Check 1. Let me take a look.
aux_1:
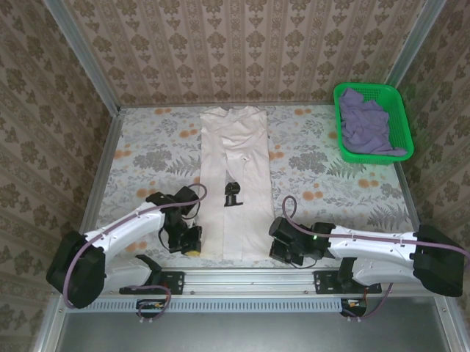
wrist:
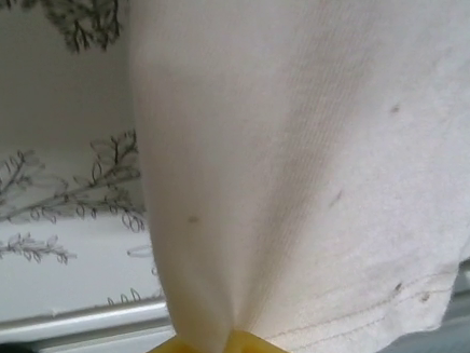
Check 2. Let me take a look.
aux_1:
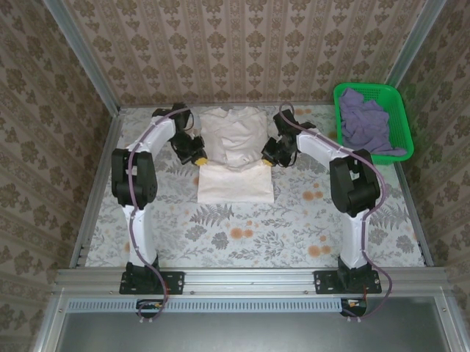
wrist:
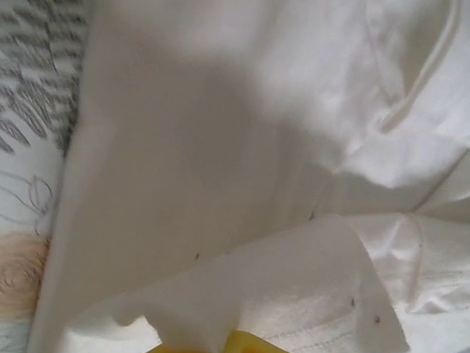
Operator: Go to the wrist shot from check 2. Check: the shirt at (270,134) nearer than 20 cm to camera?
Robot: yes
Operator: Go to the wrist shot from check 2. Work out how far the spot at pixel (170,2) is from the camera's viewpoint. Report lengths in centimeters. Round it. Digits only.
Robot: 11
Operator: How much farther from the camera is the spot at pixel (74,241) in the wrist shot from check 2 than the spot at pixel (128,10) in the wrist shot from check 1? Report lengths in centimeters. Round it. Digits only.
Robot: 6
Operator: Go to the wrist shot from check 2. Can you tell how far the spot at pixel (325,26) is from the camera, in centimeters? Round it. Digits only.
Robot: 13
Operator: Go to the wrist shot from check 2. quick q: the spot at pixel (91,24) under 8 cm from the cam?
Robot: no
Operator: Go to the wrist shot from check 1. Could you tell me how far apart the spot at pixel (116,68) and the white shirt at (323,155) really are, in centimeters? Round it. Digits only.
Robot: 5
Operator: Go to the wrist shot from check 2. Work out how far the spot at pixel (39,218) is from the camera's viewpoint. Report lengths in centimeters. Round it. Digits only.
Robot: 13
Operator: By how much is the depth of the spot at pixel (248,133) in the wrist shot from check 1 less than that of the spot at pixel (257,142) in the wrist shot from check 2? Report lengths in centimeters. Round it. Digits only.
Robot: 6
